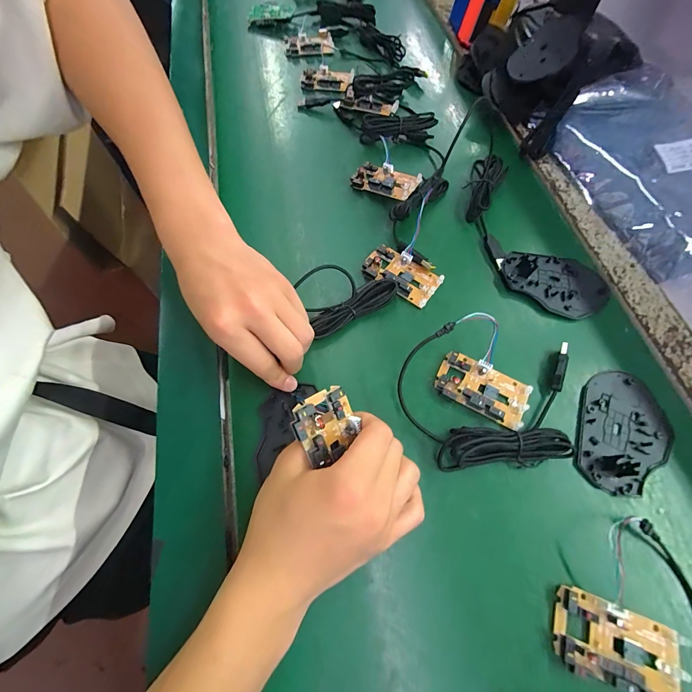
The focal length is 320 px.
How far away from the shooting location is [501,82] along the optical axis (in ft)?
1.493

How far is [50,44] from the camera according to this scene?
229 mm

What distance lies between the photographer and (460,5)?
21.53 inches

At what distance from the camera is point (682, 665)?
209mm

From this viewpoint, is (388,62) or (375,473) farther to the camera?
(388,62)

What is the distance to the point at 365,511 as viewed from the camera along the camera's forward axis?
0.603 ft

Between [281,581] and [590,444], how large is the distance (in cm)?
26.5

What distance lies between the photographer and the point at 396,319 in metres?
0.320

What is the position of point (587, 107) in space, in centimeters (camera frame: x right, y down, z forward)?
(32.2, -31.9, 42.5)

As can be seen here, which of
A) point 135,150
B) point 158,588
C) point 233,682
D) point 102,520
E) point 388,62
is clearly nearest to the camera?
point 233,682

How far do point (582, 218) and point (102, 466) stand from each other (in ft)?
1.996

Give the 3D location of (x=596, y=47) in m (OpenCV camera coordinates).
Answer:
(0.391, -0.467, 0.498)

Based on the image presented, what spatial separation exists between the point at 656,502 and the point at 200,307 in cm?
38.7

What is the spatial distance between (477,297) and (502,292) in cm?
2.8

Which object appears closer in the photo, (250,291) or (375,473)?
(375,473)

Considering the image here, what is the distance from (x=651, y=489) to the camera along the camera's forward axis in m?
0.257

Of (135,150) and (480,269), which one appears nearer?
(135,150)

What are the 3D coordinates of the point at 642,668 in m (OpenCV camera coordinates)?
(0.192, 0.210, 0.207)

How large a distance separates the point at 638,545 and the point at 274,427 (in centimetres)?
29.6

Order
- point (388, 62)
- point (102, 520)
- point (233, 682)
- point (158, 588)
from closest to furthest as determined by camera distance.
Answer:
point (233, 682) < point (158, 588) < point (102, 520) < point (388, 62)

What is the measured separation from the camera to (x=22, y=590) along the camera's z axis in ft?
0.972

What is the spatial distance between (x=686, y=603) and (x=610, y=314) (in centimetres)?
23.9

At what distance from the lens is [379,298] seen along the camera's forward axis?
0.996ft
